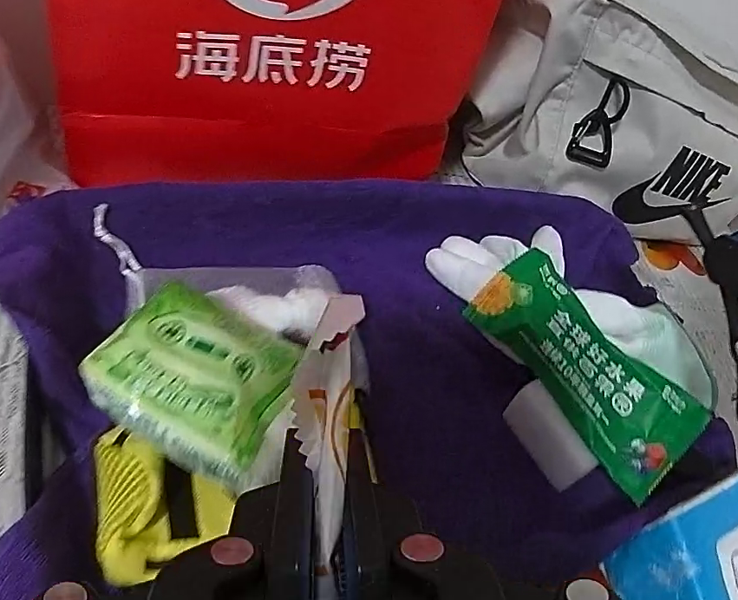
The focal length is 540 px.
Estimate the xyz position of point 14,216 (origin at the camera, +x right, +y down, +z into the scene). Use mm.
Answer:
(-162, -40, 204)

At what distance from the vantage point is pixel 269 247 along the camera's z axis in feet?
0.885

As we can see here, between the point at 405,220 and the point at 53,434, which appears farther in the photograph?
the point at 405,220

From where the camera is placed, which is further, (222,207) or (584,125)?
(584,125)

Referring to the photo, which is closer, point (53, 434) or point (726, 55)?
point (53, 434)

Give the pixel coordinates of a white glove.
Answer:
[494, 258]

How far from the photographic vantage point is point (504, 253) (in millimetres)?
288

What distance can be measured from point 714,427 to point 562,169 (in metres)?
0.190

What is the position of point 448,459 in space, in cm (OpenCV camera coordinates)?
(3.7, 7.2, 23.2)

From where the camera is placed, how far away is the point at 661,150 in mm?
328

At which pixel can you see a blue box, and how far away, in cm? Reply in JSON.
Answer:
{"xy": [728, 592], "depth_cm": 16.1}

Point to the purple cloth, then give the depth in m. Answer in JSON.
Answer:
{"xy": [416, 228], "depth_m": 0.303}

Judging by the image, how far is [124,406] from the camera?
15.2cm

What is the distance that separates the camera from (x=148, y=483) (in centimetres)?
15.9

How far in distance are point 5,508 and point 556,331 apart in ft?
0.814

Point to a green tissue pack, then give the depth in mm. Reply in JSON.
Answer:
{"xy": [186, 384], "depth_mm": 156}

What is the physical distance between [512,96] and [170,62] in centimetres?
21.2

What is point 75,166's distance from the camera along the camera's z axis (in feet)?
0.878

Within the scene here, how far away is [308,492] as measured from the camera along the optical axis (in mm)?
91

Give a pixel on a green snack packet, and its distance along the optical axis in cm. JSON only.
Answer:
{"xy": [581, 367], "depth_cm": 23.0}

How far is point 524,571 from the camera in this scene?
178mm

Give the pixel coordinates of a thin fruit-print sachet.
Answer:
(329, 384)

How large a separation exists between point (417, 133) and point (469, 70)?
0.049 metres
